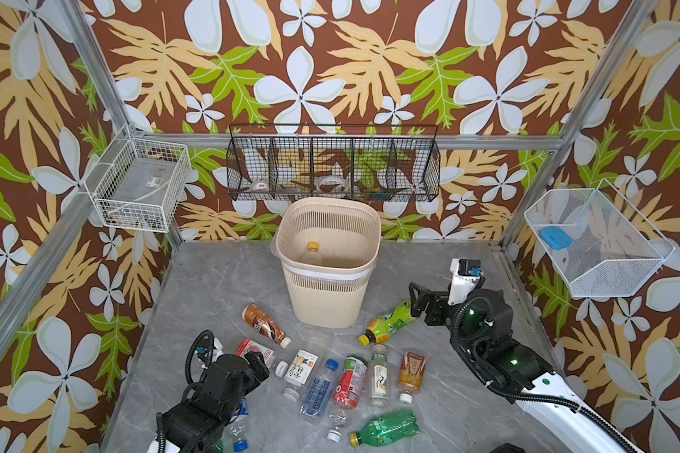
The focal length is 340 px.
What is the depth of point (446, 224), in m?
1.204
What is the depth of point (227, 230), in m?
1.229
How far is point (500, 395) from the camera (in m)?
0.517
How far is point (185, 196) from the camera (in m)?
1.115
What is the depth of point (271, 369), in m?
0.900
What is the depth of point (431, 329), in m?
1.008
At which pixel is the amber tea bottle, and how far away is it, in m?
(412, 365), 0.876 m
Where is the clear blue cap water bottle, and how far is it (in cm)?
(315, 401), 82.1 cm
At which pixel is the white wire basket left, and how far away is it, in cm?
(138, 184), 86.3 cm
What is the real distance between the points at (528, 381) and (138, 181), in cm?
94.2
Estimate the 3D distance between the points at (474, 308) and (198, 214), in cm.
94.9
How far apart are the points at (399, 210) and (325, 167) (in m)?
0.320
